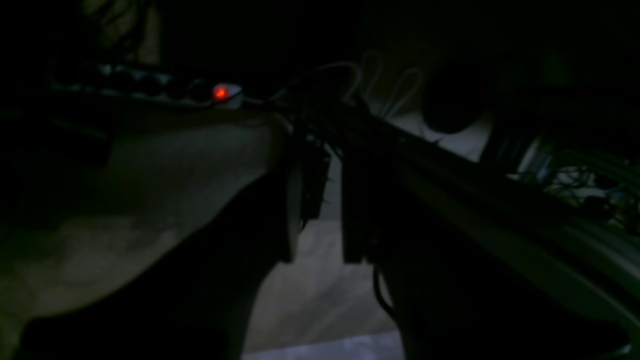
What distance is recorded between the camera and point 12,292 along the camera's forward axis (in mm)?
195

